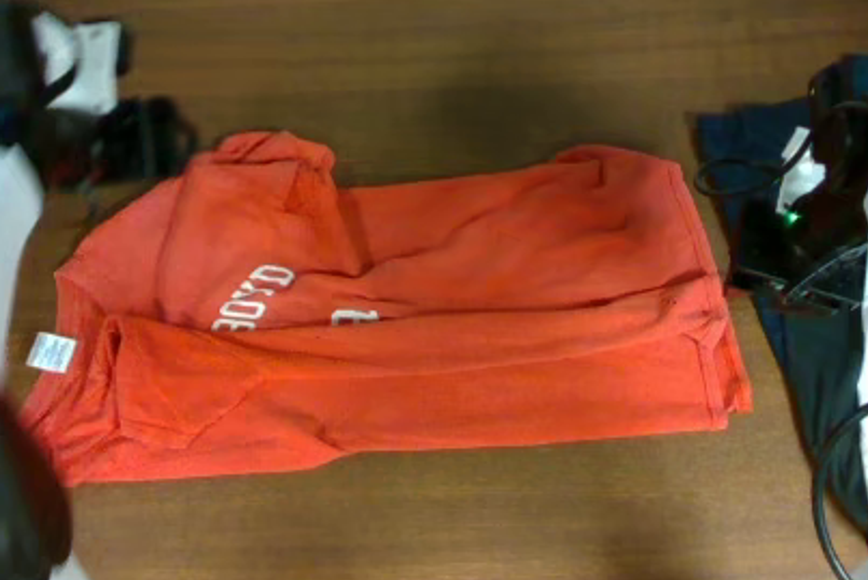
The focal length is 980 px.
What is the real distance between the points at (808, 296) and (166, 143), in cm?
51.2
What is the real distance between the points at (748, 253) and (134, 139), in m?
0.479
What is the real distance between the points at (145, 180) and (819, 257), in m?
0.508
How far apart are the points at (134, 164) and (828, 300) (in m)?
0.551
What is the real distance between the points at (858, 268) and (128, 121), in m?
0.576
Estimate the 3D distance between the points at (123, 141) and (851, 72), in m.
0.535
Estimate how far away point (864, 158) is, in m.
0.609
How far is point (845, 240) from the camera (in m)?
0.686
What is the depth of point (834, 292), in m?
0.752
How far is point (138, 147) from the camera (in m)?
0.756
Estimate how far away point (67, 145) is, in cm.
69.6
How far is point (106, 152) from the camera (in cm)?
74.1
